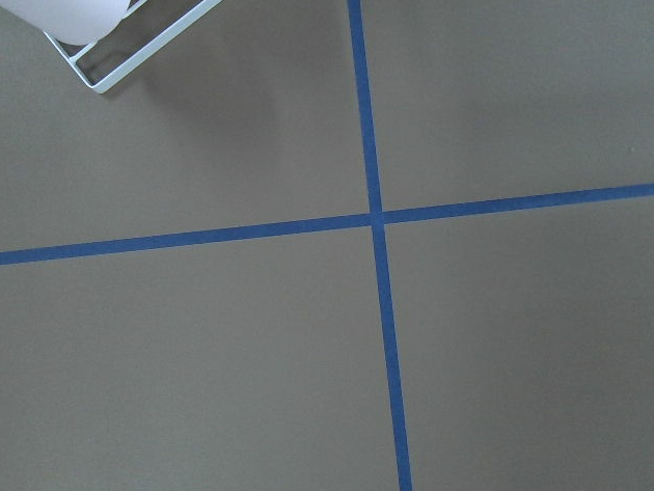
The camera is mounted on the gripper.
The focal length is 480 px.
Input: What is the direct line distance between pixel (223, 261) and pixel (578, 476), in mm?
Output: It's about 328 millimeters.
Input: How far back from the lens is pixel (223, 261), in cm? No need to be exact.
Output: Pixel (223, 261) sits about 38 centimeters away.
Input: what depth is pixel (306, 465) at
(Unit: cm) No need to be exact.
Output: 38 centimeters from the camera.
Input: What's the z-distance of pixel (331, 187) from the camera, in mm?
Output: 379 millimeters.
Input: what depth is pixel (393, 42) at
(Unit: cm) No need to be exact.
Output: Estimated at 38 centimeters.
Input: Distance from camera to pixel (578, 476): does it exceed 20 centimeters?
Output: Yes
